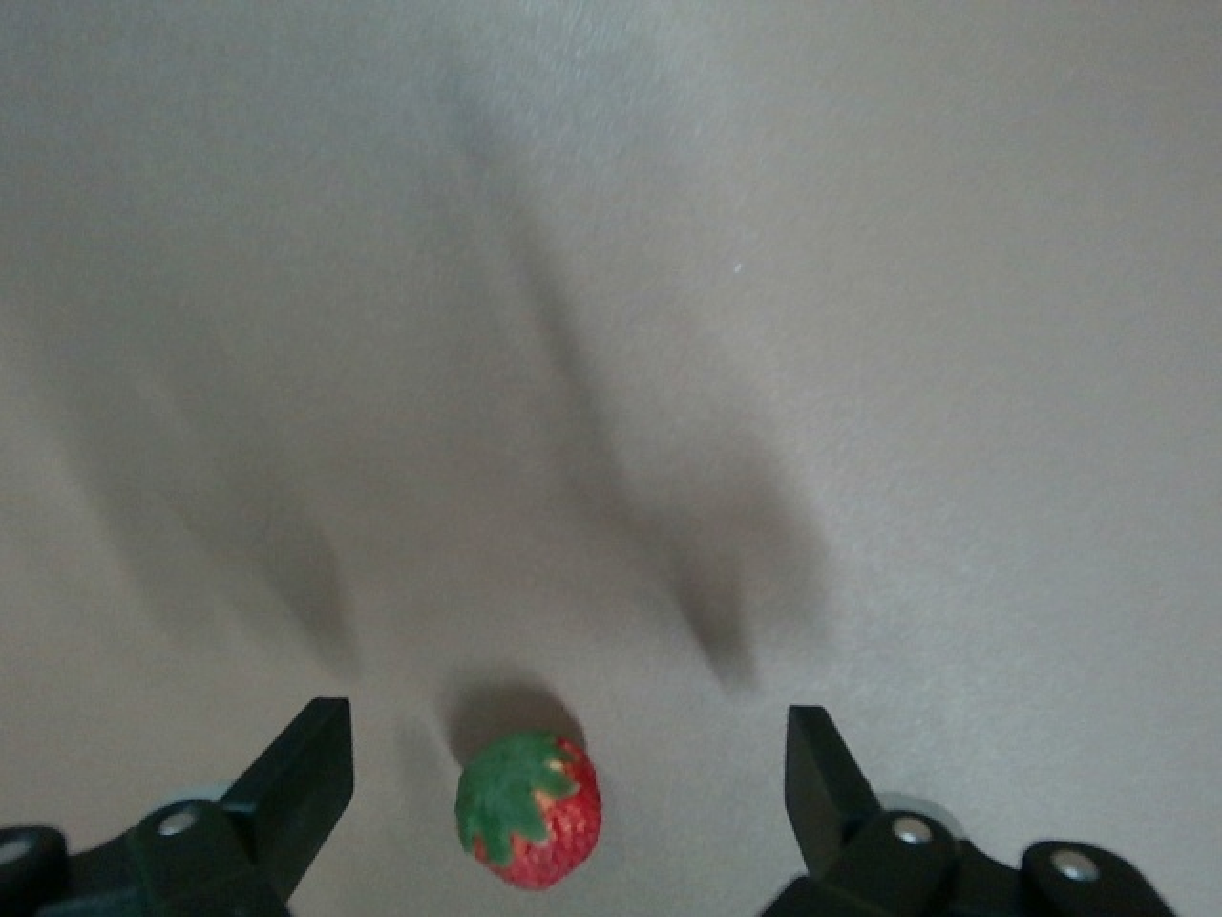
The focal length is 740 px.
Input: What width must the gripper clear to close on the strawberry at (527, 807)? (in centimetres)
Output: roughly 3.1 centimetres
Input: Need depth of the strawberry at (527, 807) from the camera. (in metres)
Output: Its depth is about 0.152 metres.
